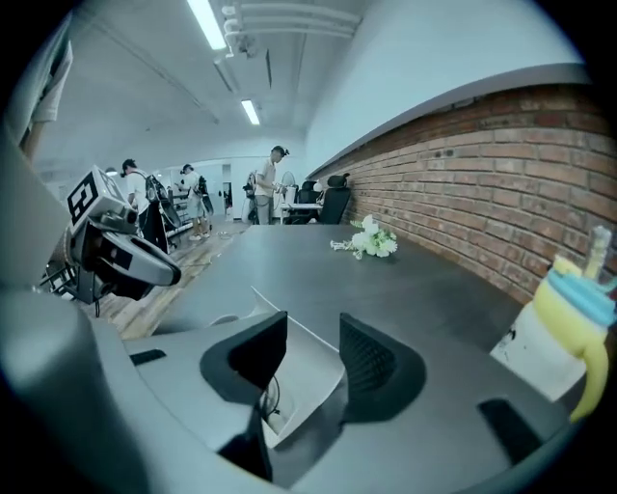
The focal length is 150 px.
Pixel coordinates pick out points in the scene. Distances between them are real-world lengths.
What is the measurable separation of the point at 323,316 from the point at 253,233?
1.757 feet

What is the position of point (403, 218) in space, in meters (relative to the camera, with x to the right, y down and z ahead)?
(0.579, -0.166, 0.814)

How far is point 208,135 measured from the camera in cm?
336.0

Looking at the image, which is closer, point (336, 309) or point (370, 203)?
point (336, 309)

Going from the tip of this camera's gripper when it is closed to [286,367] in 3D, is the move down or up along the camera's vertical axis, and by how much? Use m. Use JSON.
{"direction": "down", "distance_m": 0.088}

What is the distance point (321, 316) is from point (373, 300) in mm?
107

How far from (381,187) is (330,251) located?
857mm

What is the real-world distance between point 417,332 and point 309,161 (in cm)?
375.5

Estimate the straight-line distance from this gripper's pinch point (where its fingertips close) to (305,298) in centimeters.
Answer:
16.0

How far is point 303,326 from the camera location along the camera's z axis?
0.637 feet

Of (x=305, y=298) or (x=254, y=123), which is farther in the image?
(x=254, y=123)

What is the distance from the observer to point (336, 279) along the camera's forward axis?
1.058 ft

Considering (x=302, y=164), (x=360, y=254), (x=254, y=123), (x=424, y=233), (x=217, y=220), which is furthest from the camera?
(x=217, y=220)

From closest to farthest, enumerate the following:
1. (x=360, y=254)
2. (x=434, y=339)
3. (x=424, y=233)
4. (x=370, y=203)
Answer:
(x=434, y=339), (x=360, y=254), (x=424, y=233), (x=370, y=203)

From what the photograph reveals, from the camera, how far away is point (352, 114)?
1.058 metres

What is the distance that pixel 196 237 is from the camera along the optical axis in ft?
8.684

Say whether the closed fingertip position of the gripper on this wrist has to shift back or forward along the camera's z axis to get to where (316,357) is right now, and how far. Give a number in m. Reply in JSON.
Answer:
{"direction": "forward", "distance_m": 0.047}

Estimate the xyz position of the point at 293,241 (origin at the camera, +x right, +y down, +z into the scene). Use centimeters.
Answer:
(-6.7, -1.3, 55.6)

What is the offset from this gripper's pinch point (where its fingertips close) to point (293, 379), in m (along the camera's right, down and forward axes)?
(-0.012, 0.093, 0.018)

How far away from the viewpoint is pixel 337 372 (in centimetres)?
13.2

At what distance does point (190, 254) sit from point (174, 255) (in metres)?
0.318

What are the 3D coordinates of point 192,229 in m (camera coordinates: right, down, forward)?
(-3.366, -0.452, 3.456)

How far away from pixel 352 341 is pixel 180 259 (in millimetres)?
2745

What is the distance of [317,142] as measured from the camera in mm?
2423

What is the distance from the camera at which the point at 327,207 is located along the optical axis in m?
1.660

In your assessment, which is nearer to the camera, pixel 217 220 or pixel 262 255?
pixel 262 255

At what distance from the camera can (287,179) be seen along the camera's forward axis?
3.100 metres
